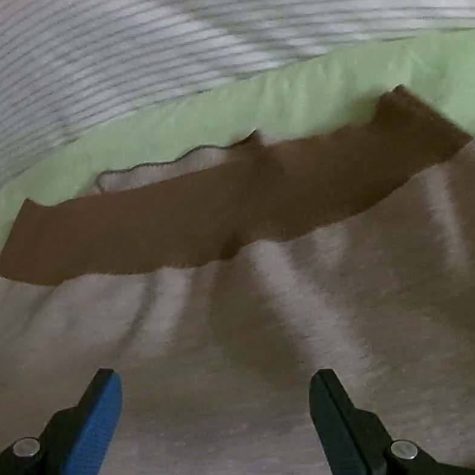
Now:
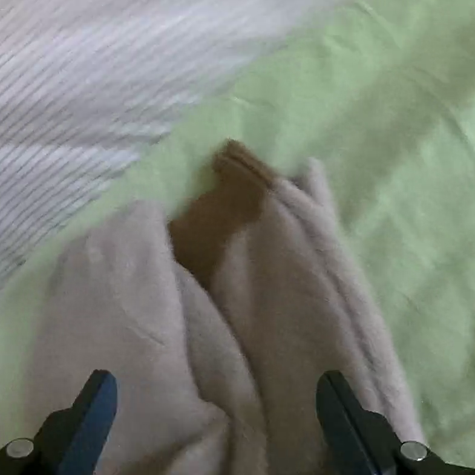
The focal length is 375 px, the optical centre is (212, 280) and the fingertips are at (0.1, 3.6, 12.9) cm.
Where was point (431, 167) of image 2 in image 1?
out of view
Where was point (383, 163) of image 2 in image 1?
out of view
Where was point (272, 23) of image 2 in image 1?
[458, 7]
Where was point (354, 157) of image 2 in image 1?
out of view
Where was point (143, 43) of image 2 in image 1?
out of view
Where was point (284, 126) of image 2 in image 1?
[450, 96]
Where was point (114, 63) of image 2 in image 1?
out of view
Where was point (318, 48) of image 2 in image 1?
out of view
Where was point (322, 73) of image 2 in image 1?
out of view
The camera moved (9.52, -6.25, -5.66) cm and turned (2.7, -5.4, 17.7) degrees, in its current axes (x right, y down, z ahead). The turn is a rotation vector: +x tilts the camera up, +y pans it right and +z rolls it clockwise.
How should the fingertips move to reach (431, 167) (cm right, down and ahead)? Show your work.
Match in image 1: out of view, so can't triangulate
Depth by eye ≈ 17.7 cm
Right of the camera ≈ 12.2 cm
Down from the camera ≈ -6.4 cm
From the fingertips = (right, down, depth) − fingertips = (12.2, -6.4, 17.7) − (0.1, 3.6, 12.9) = (12.1, -10.0, 4.8) cm
Between the fingers? no
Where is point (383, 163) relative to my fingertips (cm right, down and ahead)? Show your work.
Match in image 1: out of view, so can't triangulate
Depth by eye ≈ 20.2 cm
Right of the camera ≈ 10.3 cm
Down from the camera ≈ -7.1 cm
From the fingertips = (right, down, depth) − fingertips = (10.3, -7.1, 20.2) − (0.1, 3.6, 12.9) = (10.2, -10.7, 7.3) cm
Between the fingers? no
